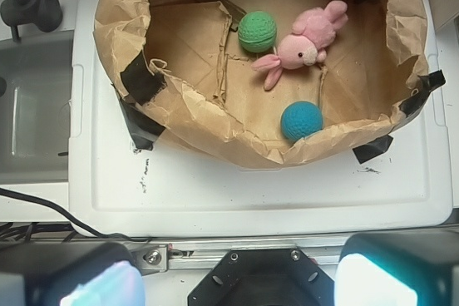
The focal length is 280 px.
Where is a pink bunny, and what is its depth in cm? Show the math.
Position in the image: (314, 27)
Opposite edges: (264, 87), (344, 3)
Size in the image = sqrt((344 - 264)**2 + (87 - 3)**2) = 116 px
True size ~ 10.8 cm
Depth = focal length * true size / size in the image = 280 * 10.8 / 116 = 26.1 cm
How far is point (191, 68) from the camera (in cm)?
29.5
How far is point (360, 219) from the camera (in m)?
0.278
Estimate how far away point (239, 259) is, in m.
0.267
